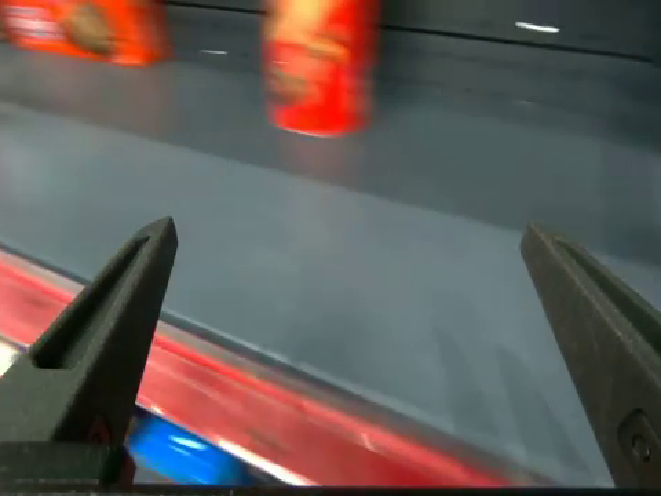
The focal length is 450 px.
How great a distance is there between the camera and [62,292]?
0.229 meters

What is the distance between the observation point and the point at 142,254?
0.341ft

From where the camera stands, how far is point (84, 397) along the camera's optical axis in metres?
0.071

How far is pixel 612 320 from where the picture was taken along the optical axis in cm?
8.9

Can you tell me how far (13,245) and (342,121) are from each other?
226 millimetres

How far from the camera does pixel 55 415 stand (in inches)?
2.57

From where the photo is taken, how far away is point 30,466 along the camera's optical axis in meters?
0.057

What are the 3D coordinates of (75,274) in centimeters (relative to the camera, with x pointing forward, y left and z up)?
(22.9, 13.2, -1.4)

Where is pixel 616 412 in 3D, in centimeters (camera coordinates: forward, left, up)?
(8.6, -5.4, -3.1)

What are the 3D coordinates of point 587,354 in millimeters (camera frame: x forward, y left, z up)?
(95, -54, -22)

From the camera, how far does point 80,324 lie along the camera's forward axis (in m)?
0.086

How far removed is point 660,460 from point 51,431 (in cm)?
9.5

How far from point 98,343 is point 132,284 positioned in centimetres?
1.8

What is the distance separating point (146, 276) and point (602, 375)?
0.098 m

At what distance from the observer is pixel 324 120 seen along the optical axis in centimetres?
33.0

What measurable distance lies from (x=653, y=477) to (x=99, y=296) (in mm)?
107

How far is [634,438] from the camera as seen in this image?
81mm

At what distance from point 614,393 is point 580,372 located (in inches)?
0.45
